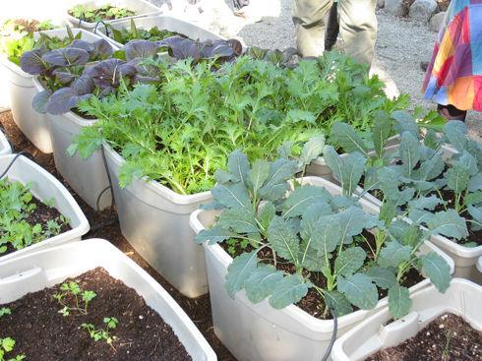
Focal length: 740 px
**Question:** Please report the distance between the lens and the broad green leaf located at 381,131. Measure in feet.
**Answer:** Roughly 7.0 feet.

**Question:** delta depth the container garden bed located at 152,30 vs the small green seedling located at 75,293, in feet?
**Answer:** It's 4.6 feet deeper.

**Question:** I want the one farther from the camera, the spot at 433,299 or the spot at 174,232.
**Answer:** The farther one is the spot at 174,232.

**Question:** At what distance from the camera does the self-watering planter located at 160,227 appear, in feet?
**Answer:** Roughly 7.2 feet.

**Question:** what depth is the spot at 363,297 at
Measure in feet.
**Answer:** About 5.5 feet.

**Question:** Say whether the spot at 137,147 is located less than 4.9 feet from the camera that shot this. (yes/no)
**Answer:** No.

